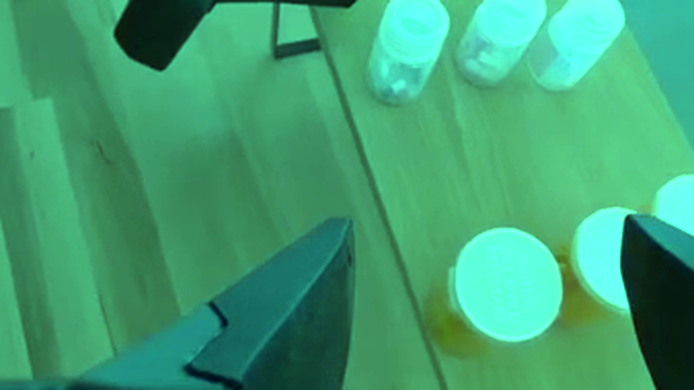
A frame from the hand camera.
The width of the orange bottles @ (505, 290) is four centimetres.
